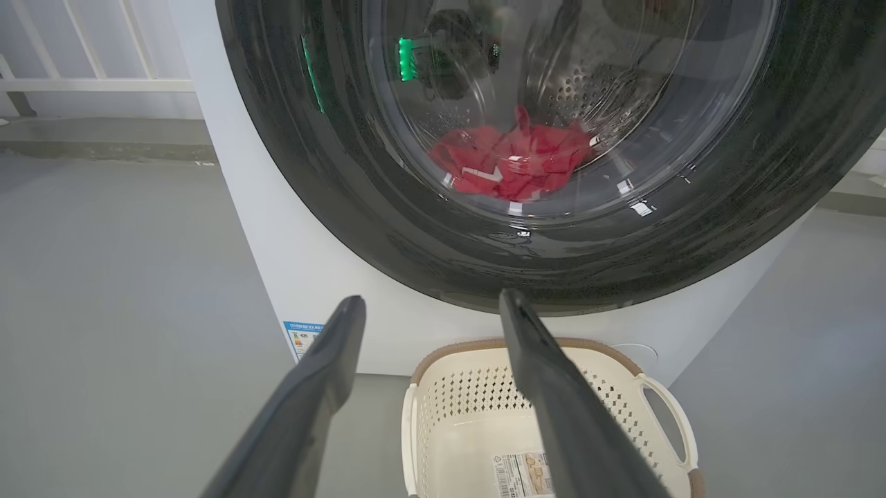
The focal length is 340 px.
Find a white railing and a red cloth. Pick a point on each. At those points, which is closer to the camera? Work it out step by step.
White railing: pixel (121, 85), depth ≈ 86.7 cm
Red cloth: pixel (515, 164), depth ≈ 33.8 cm
Comparison: 33.8 < 86.7
Closer: red cloth
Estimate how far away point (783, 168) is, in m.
0.242
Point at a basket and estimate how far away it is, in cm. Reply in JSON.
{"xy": [468, 434], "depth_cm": 43.5}
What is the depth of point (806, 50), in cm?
20.8
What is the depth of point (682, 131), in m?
0.287
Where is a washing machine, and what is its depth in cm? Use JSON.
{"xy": [579, 151], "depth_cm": 33.7}
